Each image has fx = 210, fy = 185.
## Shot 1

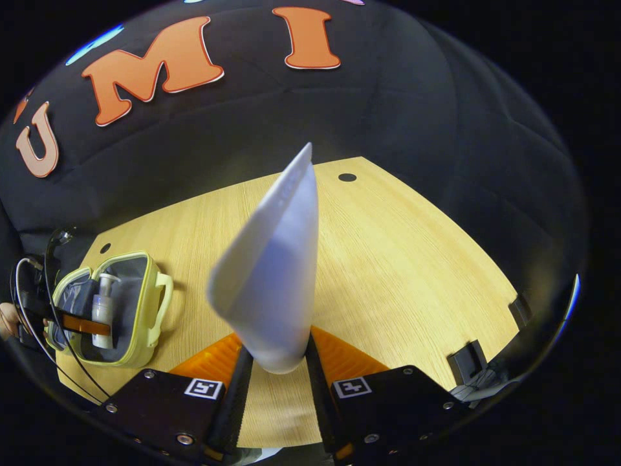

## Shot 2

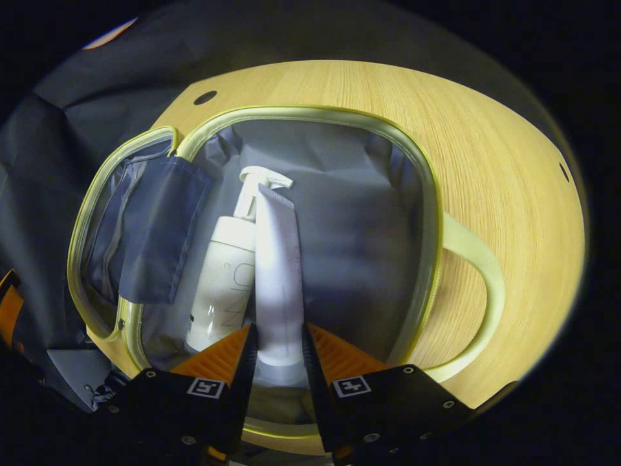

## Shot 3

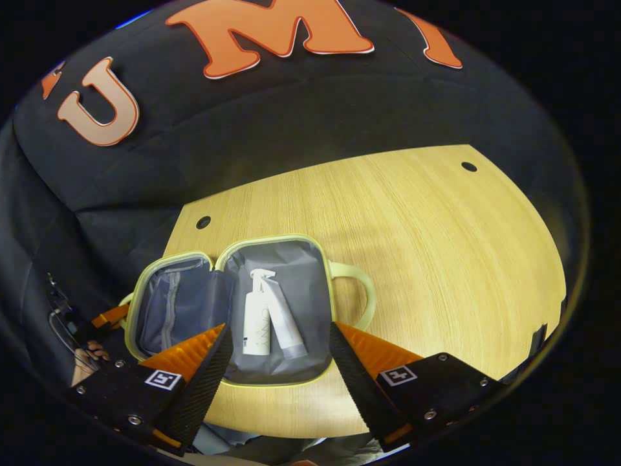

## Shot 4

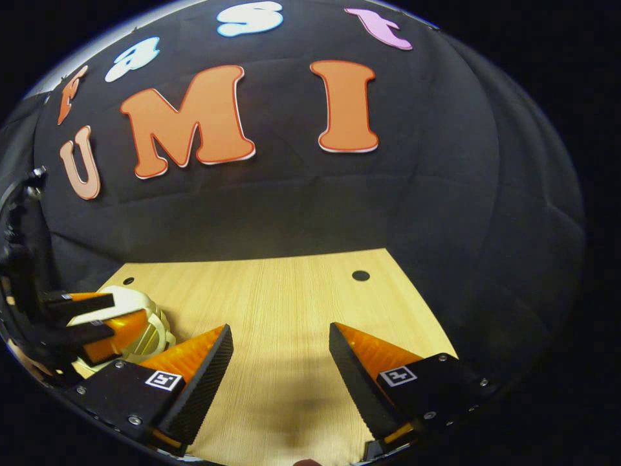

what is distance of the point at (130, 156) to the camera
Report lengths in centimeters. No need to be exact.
38 cm.
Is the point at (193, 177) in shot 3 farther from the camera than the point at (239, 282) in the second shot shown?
Yes.
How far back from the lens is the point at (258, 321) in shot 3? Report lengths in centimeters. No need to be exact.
31 cm.
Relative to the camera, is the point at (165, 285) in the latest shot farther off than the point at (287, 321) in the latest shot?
Yes.
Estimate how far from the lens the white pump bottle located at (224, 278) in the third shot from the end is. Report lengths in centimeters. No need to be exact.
14 cm.
